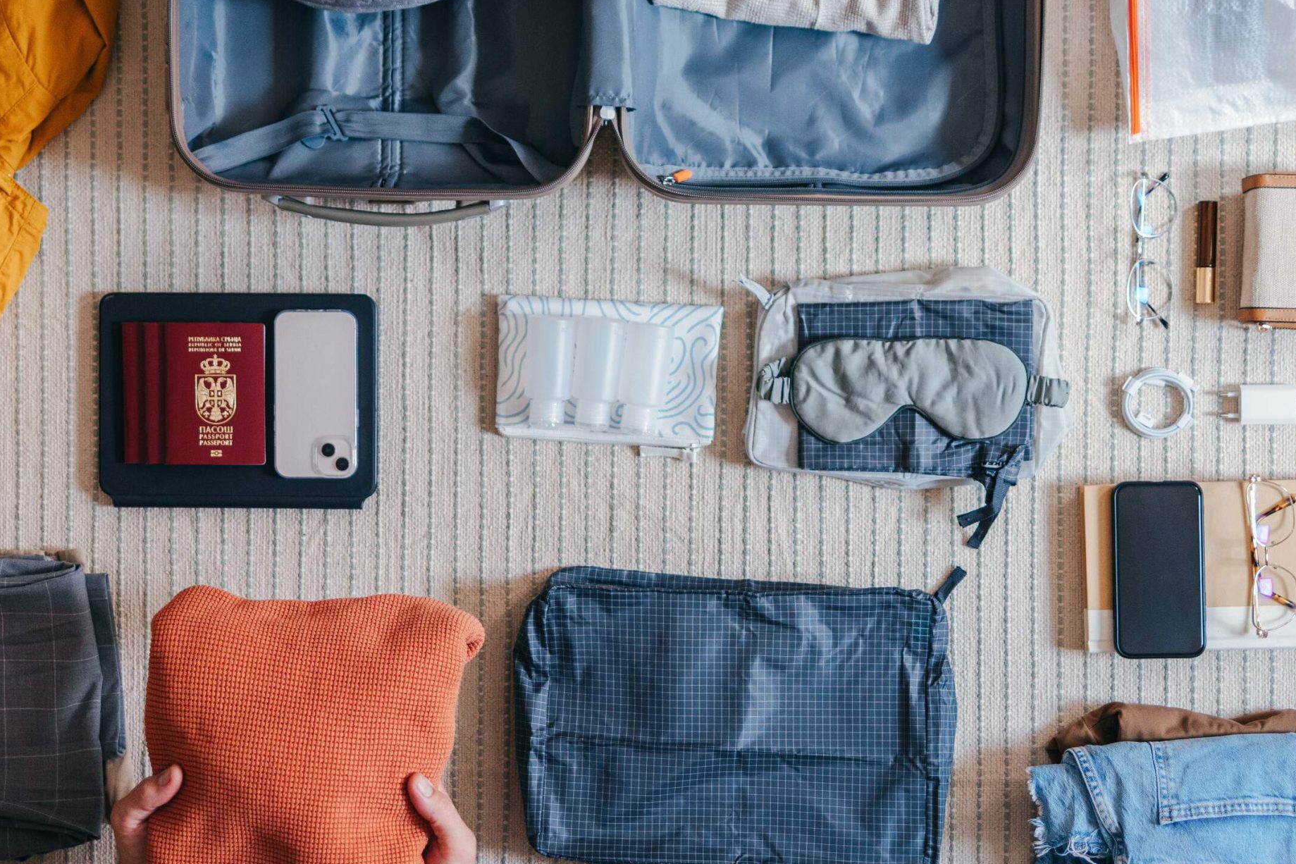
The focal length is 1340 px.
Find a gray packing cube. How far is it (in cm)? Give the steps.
Pixel: (736, 731)
Edge pixels: (519, 709), (952, 748)
Span in the image = sqrt((952 - 519)**2 + (748 - 709)**2) = 435 px
Real span ~ 35.6 cm
Distance from the camera = focal length * real span / span in the image = 1340 * 35.6 / 435 = 109.7 cm
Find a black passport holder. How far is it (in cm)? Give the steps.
Pixel: (227, 478)
Edge pixels: (97, 398), (375, 420)
Span in the image = sqrt((375 - 97)**2 + (420 - 398)**2) = 279 px
Real span ~ 23.6 cm
Distance from the camera = focal length * real span / span in the image = 1340 * 23.6 / 279 = 113.3 cm
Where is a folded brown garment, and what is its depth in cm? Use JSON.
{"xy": [1169, 725], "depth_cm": 110.0}
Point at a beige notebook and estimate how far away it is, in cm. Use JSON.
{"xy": [1234, 566], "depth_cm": 110.5}
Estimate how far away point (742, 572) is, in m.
1.127
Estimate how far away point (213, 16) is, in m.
1.085
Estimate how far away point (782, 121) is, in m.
1.073
